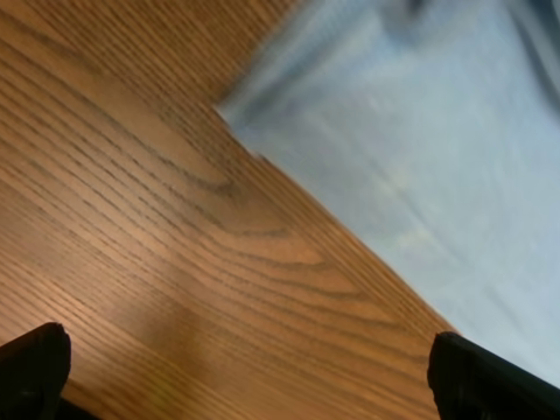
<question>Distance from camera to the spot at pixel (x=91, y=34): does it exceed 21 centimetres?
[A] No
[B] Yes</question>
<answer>A</answer>
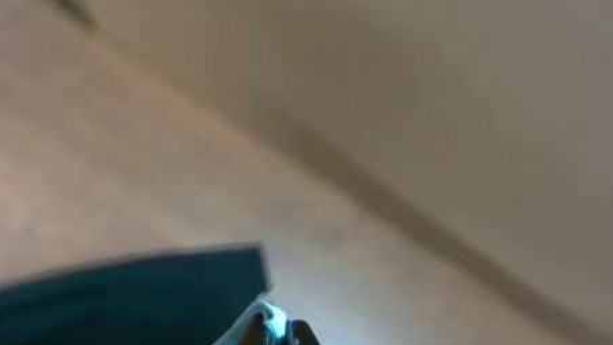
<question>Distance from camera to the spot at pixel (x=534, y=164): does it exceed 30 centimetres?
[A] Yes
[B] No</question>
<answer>A</answer>
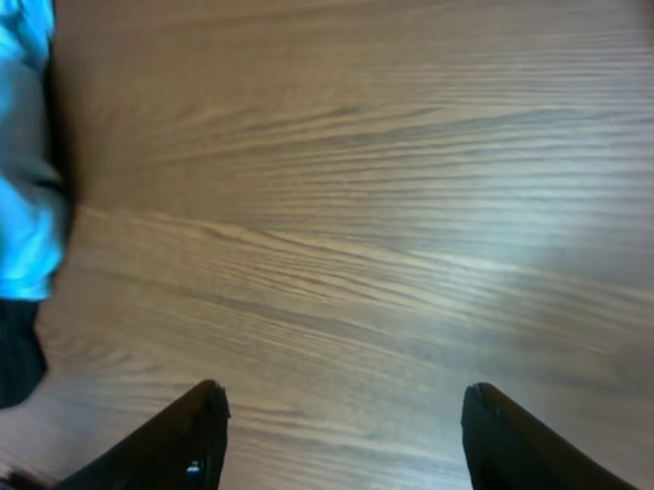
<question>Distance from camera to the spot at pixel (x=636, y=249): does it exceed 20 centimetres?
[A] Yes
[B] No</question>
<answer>A</answer>
